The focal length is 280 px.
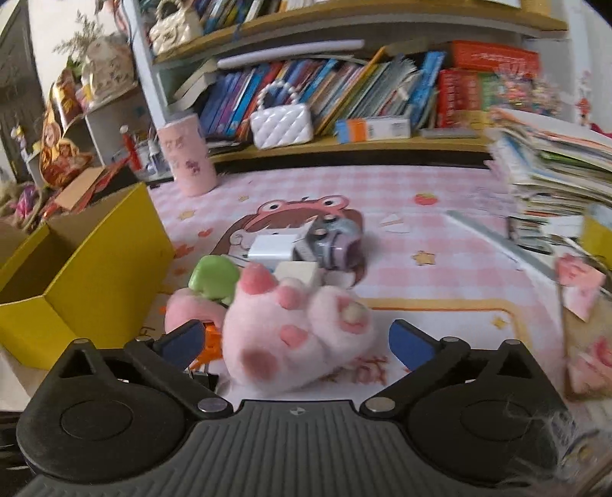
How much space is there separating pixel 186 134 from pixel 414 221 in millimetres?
447

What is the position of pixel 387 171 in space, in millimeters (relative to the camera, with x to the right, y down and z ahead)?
(171, -153, 498)

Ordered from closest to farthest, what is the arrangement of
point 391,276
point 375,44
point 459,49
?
point 391,276, point 459,49, point 375,44

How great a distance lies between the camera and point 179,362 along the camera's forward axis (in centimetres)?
10.3

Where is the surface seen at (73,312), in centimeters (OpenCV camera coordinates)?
(-19.1, 5.1, 18.7)

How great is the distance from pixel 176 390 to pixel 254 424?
24 millimetres

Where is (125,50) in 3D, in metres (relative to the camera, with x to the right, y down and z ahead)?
(-0.468, -0.562, 0.531)

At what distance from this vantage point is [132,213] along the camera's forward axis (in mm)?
307

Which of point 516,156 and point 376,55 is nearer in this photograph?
point 516,156

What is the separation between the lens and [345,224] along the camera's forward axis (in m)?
0.307

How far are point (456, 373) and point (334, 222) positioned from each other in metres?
0.249

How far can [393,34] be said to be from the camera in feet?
1.559

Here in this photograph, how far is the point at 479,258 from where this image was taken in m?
0.274

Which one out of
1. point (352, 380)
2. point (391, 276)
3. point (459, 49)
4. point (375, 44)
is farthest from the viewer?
point (375, 44)

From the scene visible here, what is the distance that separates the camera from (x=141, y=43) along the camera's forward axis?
47.2cm

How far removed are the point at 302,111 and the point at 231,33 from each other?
0.785 feet

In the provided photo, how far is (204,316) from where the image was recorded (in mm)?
228

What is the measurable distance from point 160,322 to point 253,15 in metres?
0.631

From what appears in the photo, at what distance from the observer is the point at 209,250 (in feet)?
1.291

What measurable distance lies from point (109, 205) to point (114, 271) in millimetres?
151

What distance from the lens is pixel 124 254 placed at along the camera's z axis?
11.06 inches

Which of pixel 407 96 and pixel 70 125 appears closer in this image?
pixel 407 96

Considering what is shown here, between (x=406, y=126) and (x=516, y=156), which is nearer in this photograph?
(x=516, y=156)
